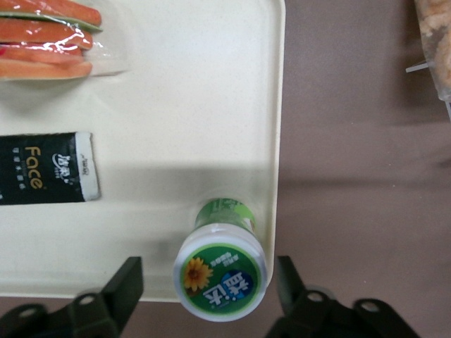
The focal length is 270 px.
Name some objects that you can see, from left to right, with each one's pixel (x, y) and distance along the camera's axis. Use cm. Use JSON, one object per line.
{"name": "plastic bag of carrots", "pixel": [39, 39], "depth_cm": 17.1}
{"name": "black tissue packet", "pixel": [45, 168], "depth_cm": 19.8}
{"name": "white tray", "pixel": [194, 119], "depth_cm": 21.9}

